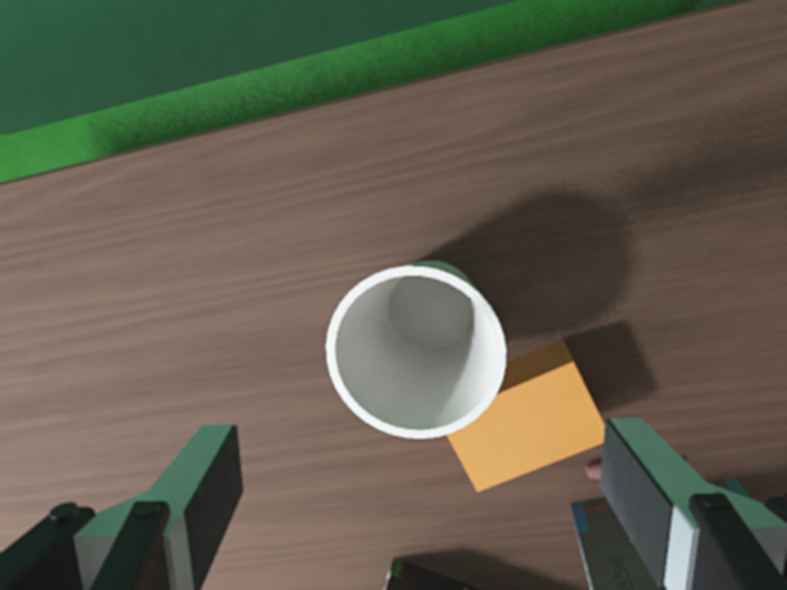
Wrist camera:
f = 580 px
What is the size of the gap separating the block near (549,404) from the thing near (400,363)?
about 1.3 cm
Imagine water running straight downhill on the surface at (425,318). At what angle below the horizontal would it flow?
about 0 deg
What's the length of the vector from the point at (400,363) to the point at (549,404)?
about 7.0 cm
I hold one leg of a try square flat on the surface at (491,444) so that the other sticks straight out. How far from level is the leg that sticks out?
about 90 deg
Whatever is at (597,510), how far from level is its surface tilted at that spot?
about 90 deg
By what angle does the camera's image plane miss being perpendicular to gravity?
about 15 deg
